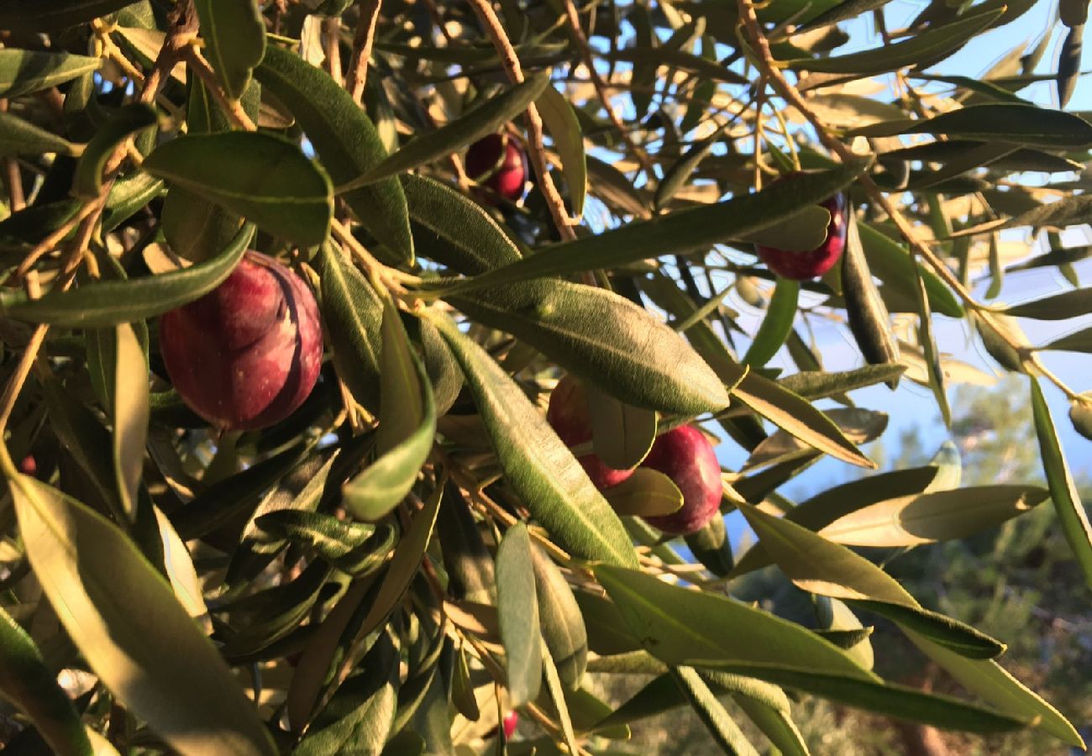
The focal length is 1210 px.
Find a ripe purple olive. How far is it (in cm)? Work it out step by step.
Location: (244, 345)
Edge pixels: (199, 413), (295, 275)
Apparent size = sqrt((295 - 199)^2 + (413 - 275)^2) = 168 px
Physical size ≈ 2.4 cm
Distance = focal length * physical size / apparent size = 1210 * 2.4 / 168 = 17.3 cm
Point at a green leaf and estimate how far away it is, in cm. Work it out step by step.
Location: (677, 229)
Edge pixels: (448, 289), (867, 164)
Apparent size = sqrt((867 - 448)^2 + (289 - 164)^2) = 437 px
Physical size ≈ 5.1 cm
Distance = focal length * physical size / apparent size = 1210 * 5.1 / 437 = 14.1 cm
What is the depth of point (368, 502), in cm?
11.3
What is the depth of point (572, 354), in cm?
16.3
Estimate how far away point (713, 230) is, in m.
0.139
